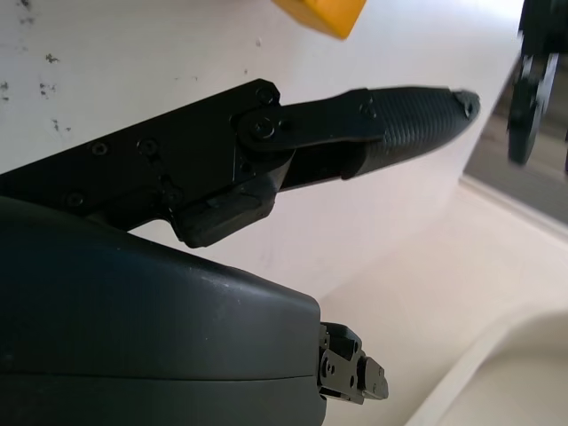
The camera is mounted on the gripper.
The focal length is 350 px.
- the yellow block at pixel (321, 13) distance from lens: 0.195 m
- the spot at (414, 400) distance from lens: 0.566 m
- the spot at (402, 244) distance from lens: 0.766 m
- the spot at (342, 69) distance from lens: 0.362 m
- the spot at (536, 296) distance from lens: 0.685 m
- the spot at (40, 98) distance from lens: 0.208 m
